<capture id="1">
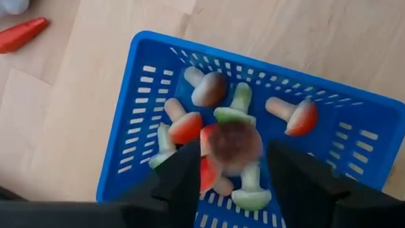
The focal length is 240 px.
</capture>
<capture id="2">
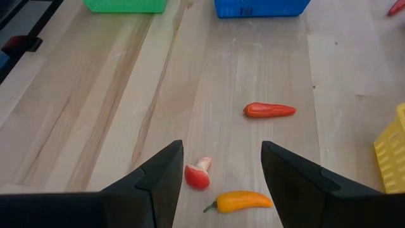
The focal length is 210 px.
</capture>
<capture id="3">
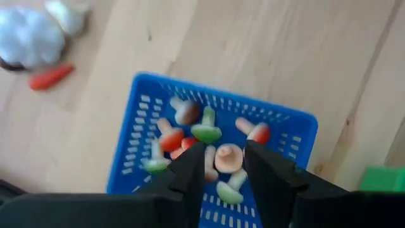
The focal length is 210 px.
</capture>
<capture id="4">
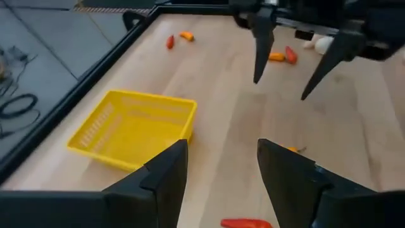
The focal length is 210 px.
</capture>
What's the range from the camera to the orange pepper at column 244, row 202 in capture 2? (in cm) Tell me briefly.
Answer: About 18.2 cm.
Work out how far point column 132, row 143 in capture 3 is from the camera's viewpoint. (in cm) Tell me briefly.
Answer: 18.5 cm, roughly.
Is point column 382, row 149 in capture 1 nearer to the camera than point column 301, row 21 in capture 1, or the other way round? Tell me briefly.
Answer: Point column 382, row 149 in capture 1 is nearer.
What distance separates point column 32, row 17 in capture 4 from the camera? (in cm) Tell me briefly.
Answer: That's 293.6 cm.
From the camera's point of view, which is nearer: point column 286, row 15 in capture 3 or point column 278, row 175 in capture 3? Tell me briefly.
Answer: Going with point column 278, row 175 in capture 3.
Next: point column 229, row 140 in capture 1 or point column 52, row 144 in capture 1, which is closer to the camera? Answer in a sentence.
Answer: Point column 229, row 140 in capture 1 is closer to the camera.
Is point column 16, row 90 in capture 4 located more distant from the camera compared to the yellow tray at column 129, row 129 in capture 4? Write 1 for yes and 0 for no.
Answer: 1
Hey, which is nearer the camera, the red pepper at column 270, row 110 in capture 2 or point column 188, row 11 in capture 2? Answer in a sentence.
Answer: That would be the red pepper at column 270, row 110 in capture 2.
